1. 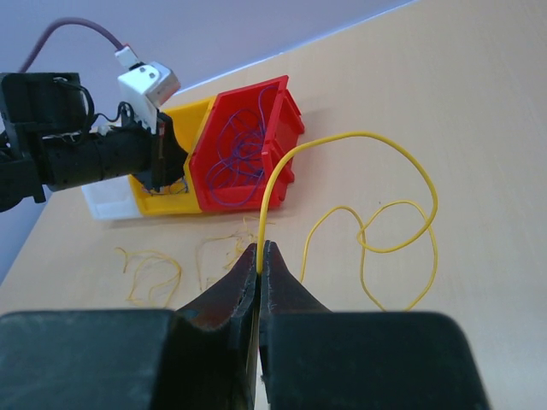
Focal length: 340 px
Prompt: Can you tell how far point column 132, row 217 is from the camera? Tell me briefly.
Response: About 0.531 metres.

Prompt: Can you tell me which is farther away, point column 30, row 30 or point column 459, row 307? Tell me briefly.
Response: Probably point column 30, row 30.

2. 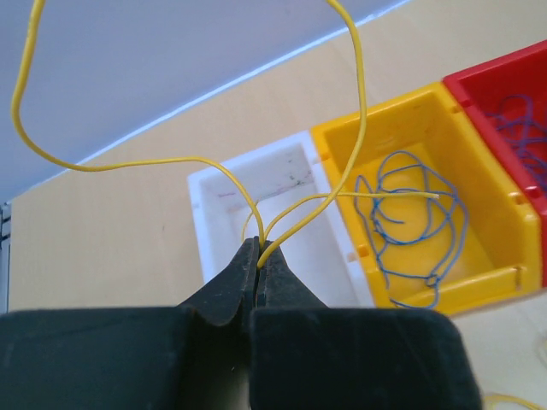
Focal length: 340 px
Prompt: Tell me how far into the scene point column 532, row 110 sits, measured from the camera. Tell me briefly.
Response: Its depth is about 0.315 metres.

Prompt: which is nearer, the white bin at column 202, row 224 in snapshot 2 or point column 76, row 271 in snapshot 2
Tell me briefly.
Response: the white bin at column 202, row 224 in snapshot 2

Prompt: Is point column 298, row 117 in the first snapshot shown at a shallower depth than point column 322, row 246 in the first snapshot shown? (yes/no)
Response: No.

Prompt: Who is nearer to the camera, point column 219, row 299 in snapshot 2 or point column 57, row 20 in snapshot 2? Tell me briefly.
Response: That's point column 219, row 299 in snapshot 2.

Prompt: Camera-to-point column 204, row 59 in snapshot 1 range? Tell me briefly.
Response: It's 0.695 metres away.

